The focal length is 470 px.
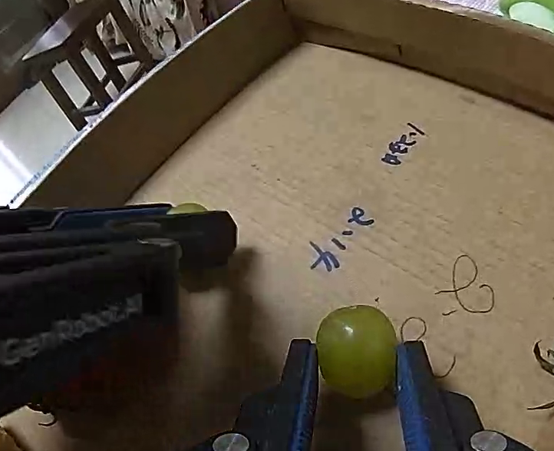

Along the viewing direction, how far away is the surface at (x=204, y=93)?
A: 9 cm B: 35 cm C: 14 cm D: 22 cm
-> D
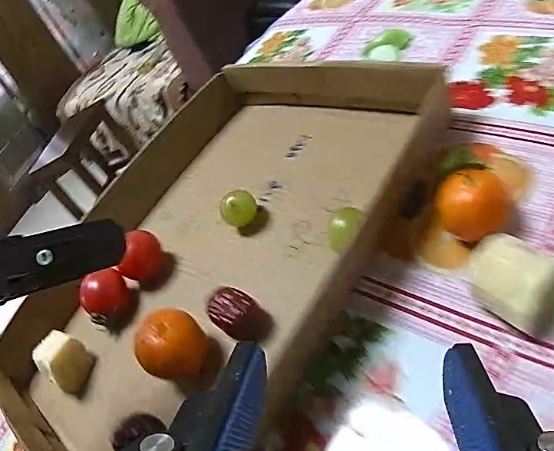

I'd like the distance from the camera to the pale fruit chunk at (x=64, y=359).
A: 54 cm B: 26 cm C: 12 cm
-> B
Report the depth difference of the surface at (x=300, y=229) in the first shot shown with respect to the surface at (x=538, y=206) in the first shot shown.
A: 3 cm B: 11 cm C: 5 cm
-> A
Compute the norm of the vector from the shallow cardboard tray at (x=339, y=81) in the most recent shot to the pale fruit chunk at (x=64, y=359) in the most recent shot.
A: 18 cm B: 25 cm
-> B
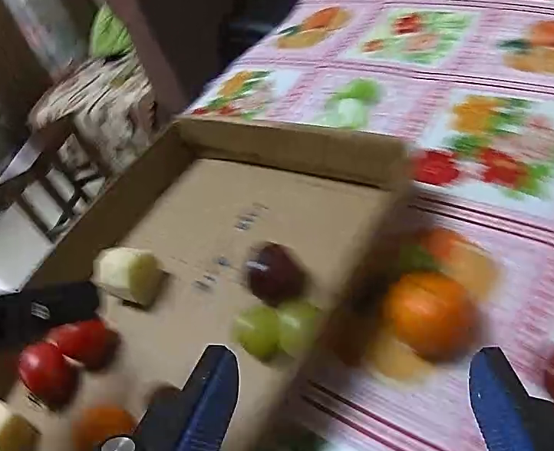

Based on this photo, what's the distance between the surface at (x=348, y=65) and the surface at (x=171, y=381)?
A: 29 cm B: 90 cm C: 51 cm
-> A
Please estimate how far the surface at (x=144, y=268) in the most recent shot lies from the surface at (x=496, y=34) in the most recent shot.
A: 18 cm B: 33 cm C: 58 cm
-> B
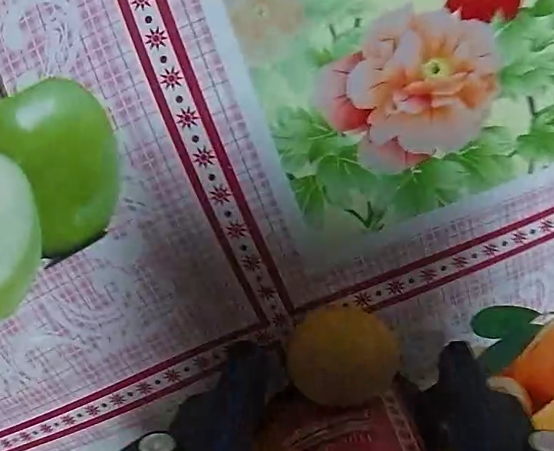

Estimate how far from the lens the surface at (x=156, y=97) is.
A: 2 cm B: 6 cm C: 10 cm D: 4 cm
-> C
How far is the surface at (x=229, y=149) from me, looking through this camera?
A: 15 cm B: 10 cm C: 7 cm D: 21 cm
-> B
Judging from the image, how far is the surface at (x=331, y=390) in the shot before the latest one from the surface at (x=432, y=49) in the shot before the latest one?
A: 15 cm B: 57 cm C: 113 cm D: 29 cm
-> D
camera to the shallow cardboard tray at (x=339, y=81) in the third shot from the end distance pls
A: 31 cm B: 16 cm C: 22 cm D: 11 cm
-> A
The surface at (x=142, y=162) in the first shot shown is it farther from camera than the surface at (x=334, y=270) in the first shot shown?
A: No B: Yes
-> B
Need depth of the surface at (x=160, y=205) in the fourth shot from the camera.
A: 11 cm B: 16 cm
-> A
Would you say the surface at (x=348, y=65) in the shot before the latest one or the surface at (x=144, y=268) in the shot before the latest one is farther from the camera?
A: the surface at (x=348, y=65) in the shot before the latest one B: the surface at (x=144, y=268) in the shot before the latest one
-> A
